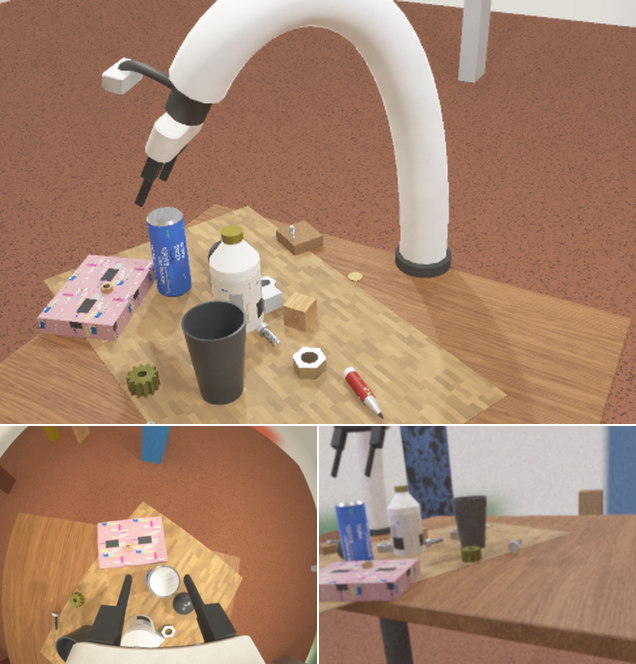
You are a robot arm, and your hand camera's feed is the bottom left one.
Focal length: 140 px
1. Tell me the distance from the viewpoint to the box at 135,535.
The box at 135,535 sits about 32.3 cm away.
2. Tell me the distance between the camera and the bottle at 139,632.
Maybe 20.3 cm.
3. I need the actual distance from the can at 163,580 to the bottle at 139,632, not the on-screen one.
They're about 10.7 cm apart.
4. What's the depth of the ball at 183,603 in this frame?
Estimated at 27.6 cm.
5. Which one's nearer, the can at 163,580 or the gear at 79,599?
The can sits closer.
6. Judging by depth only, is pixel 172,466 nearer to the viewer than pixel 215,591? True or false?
False
